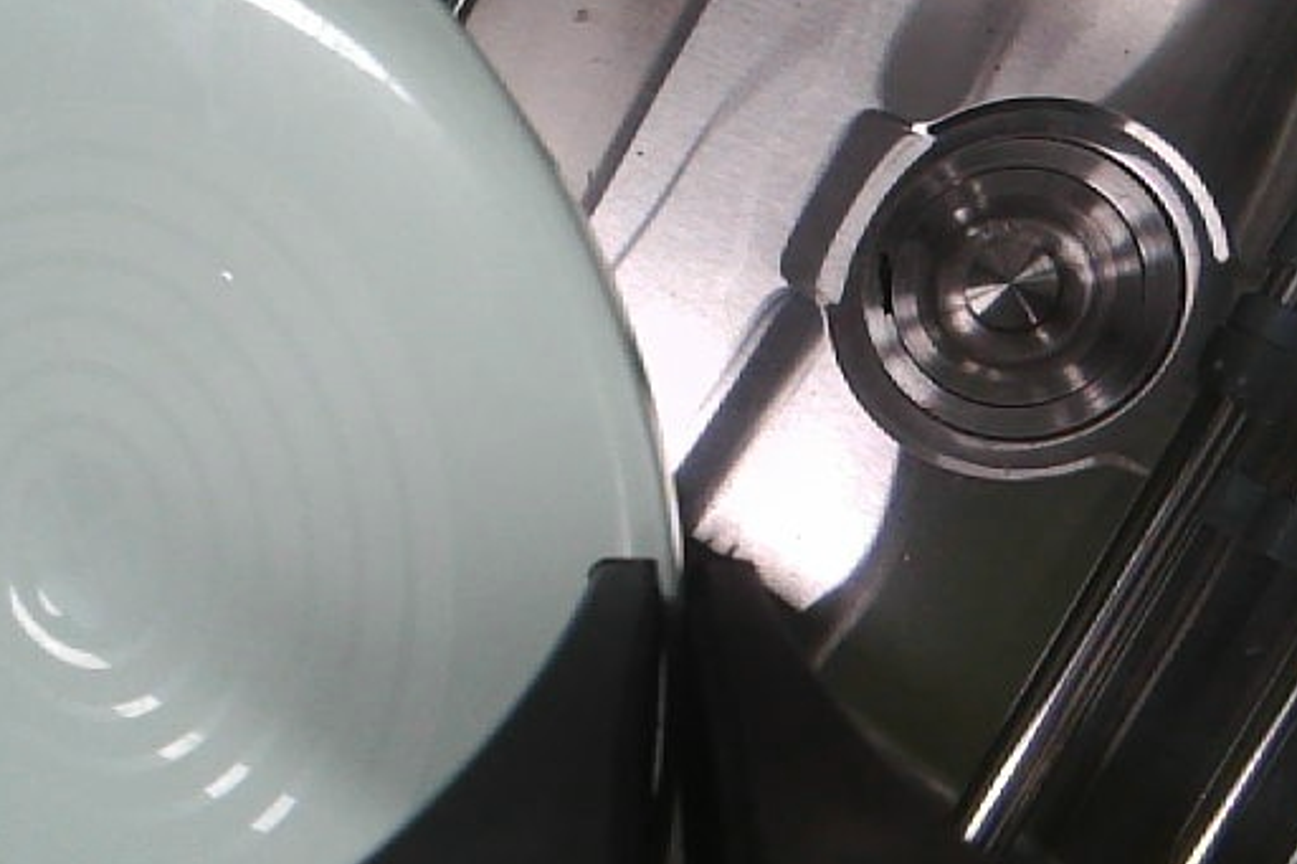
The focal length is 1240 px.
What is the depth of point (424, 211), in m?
0.139
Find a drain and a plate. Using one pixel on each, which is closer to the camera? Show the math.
Drain: at (1024, 274), depth ~ 44.5 cm
Plate: at (259, 426), depth ~ 15.4 cm
Depths: 15.4 < 44.5
Closer to the camera: plate
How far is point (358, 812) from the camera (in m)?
0.144
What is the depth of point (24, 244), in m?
0.161
